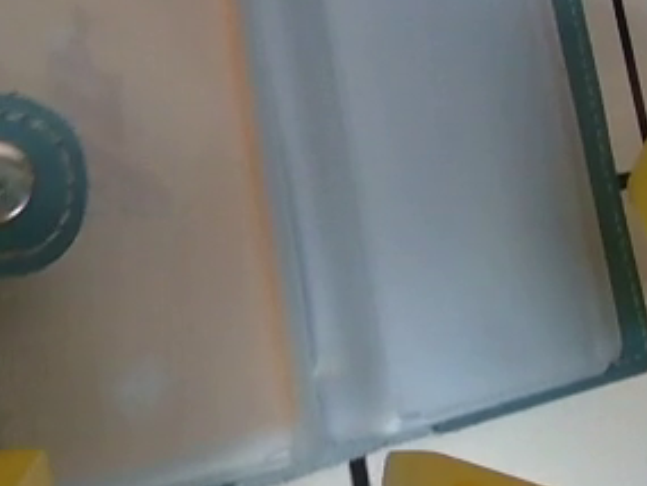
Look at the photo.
- closer one? the spot at (239, 350) / the spot at (568, 459)
- the spot at (239, 350)
- Need depth of the spot at (259, 375) from the camera.
- 14.0 centimetres
- From the camera, how far is the spot at (119, 194)?
- 12.8 centimetres
